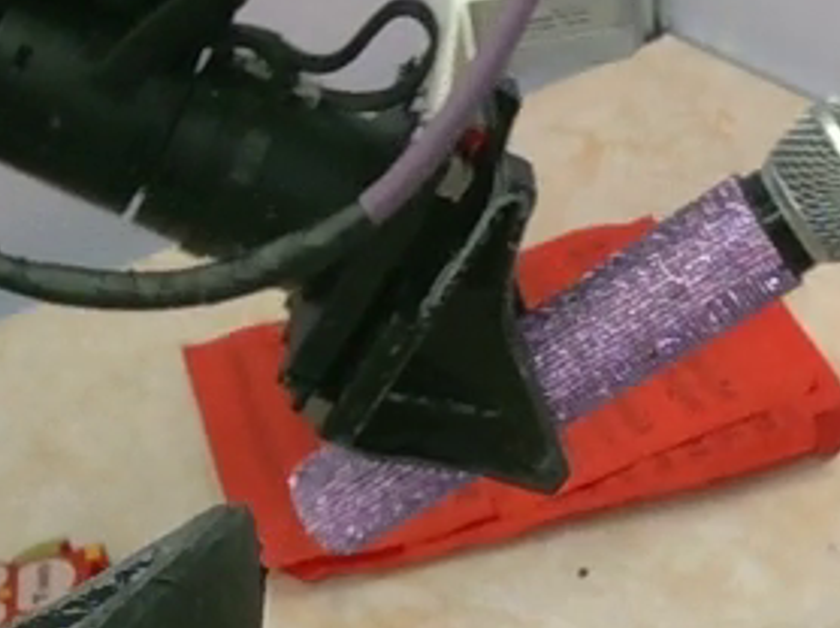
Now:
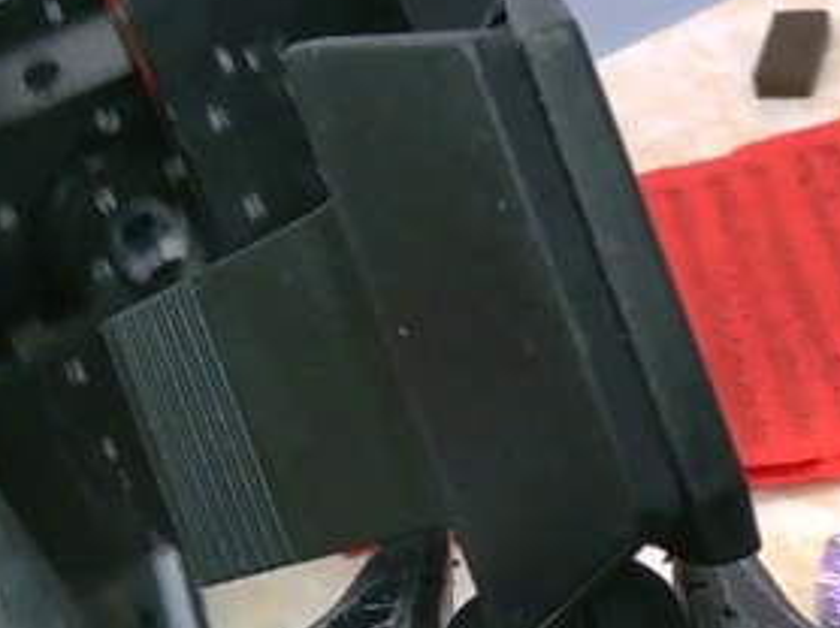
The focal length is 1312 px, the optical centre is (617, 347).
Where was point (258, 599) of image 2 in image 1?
out of view
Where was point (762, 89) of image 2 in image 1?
hidden
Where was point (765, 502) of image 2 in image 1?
[359, 585]
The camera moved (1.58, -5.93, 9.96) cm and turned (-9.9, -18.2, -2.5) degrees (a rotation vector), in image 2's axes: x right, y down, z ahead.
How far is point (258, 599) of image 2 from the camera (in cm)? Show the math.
In image 1: out of view, so can't triangulate
Depth by eye ≈ 54.3 cm
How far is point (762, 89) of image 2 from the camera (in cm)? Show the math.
In image 1: hidden, so can't triangulate
Depth by eye ≈ 69.1 cm
